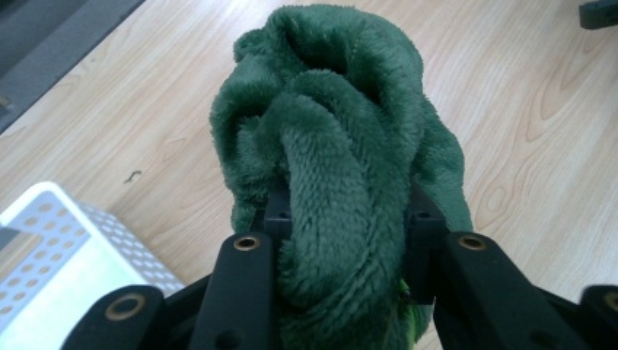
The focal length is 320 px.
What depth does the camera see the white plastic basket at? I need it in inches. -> Along the camera's viewing axis, the white plastic basket is 11 inches out.
